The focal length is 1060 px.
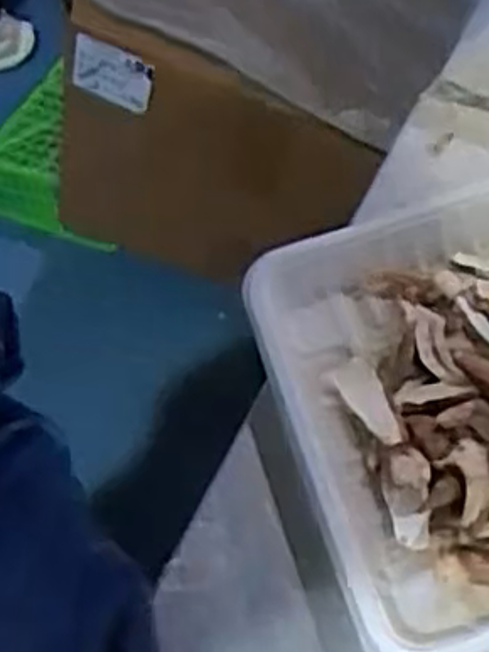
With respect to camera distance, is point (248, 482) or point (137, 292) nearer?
point (248, 482)

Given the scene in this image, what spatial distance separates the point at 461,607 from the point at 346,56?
60.6 cm

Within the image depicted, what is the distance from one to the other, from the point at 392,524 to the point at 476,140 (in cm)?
21.8

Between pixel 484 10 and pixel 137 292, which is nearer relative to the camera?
pixel 484 10

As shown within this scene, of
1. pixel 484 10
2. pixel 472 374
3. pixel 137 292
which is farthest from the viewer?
pixel 137 292

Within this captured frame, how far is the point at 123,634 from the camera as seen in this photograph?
0.417 m

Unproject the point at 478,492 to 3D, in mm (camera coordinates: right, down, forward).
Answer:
(94, 67, 428)

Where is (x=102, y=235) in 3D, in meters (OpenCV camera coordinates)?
(-0.189, -0.124, 1.449)

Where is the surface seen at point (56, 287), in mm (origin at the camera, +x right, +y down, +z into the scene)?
(-263, -57, 1545)

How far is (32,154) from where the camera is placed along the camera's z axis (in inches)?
57.50

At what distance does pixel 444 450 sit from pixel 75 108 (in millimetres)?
959

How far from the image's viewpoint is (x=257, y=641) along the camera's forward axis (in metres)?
0.456

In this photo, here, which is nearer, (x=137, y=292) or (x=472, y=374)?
(x=472, y=374)

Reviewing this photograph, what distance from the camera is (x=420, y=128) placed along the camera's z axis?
55.9 cm

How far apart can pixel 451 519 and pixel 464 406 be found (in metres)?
0.047

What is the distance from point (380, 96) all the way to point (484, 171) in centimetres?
42.9

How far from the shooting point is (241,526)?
480 mm

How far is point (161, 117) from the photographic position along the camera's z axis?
116.7 cm

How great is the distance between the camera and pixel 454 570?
434mm

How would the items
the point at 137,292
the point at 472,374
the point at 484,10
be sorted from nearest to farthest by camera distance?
1. the point at 472,374
2. the point at 484,10
3. the point at 137,292

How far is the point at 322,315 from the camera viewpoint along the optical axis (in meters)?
0.515

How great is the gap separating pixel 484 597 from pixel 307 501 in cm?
8.7

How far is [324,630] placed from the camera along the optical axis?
1.472 feet
